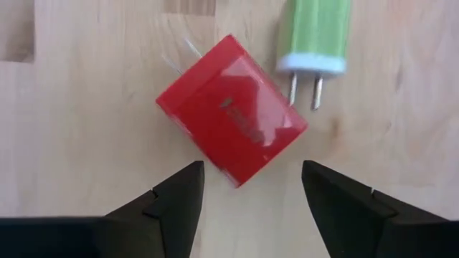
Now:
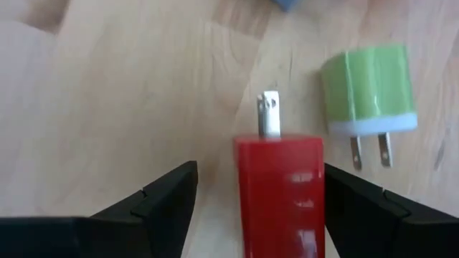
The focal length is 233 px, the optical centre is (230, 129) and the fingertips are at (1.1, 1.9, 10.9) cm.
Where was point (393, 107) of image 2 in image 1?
[327, 46]
